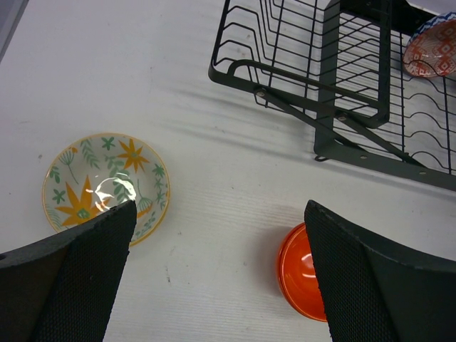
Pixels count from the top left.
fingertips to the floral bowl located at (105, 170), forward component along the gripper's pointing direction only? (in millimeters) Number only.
138

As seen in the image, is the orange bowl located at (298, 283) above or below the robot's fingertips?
below

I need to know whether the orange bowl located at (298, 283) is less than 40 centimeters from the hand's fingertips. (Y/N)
Y

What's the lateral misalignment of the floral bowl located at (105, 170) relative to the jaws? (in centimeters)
14.0 to the left

